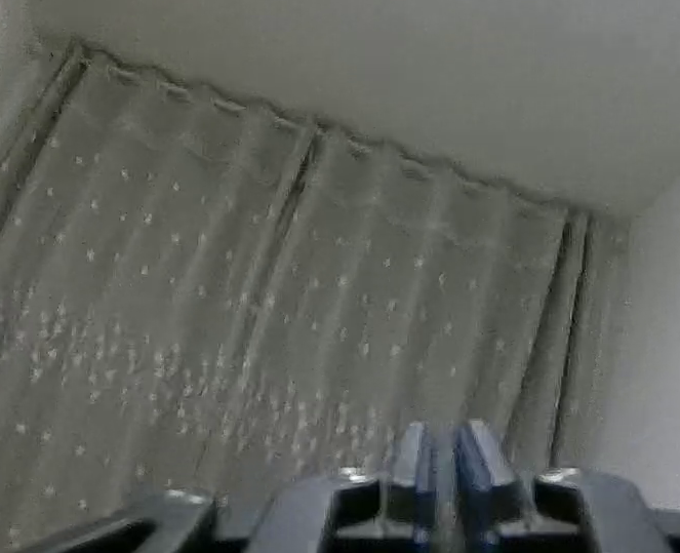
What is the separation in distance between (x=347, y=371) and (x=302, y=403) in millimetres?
213

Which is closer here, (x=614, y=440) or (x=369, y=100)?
(x=614, y=440)

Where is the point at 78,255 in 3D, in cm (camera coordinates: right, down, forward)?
(-103.9, -7.6, 290.4)

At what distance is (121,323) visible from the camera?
2.830m

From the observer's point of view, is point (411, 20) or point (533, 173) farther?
point (533, 173)

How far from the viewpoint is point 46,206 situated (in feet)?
9.733

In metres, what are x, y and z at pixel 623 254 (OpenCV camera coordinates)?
(1.246, -0.093, 3.216)

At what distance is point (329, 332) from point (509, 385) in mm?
730

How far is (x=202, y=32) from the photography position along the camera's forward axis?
2.922 meters

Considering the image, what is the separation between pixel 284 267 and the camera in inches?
117.65

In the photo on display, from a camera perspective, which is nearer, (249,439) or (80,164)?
(249,439)

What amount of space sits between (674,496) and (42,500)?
2.137m

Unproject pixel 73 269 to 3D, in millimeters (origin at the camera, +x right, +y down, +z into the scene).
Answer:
(-1054, -24, 2883)

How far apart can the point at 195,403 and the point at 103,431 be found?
1.190 ft

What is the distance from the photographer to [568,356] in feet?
9.868

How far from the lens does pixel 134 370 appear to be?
276.6 centimetres

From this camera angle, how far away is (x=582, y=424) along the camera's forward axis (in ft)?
9.507

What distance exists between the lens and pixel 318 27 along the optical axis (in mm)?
2688

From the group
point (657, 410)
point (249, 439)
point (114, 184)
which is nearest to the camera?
point (657, 410)

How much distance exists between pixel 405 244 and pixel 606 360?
96.2cm

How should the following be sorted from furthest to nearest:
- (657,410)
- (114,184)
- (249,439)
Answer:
(114,184) > (249,439) > (657,410)

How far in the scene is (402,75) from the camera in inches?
110.66

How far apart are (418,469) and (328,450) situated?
269.8 centimetres
